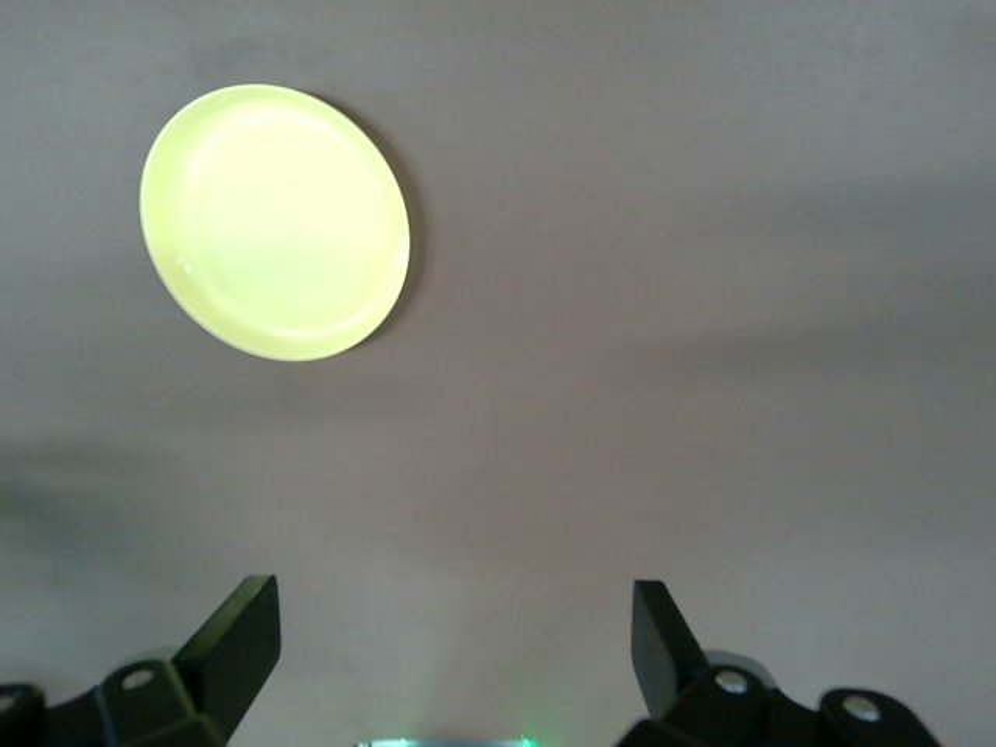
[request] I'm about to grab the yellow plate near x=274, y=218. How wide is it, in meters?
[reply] I'd say 0.186 meters.
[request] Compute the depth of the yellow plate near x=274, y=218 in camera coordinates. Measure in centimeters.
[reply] Estimated at 41.7 centimeters.
